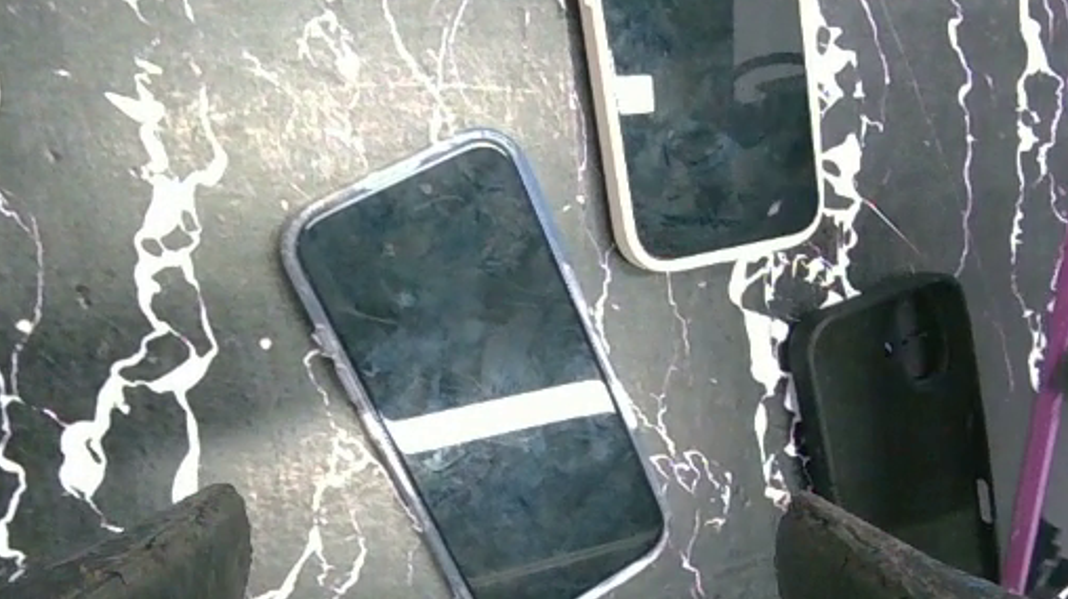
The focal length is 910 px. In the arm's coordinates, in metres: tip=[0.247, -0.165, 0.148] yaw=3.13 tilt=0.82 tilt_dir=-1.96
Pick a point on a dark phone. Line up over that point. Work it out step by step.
Dark phone: at (884, 370)
Spot straight below the gripper: (358, 412)
Gap right in the image ≈ 0.198 m
Gap up in the image ≈ 0.005 m
Image right, in the arm's axes = (cos(yaw), sin(yaw)) = (cos(3.13), sin(3.13)) = (-1.000, 0.012)
Image up, in the arm's axes = (-sin(yaw), cos(yaw)) = (-0.012, -1.000)
Move = gap right · image right + gap up · image up = 0.198 · (-1.000, 0.012) + 0.005 · (-0.012, -1.000) = (-0.198, -0.003) m
Target = tip + move = (0.247, -0.165) + (-0.198, -0.003) = (0.049, -0.168) m
Distance to move = √((-0.198)² + (-0.003)²) = 0.198 m
Lined up already (within 0.02 m)? 0.198 ≥ 0.02, so no
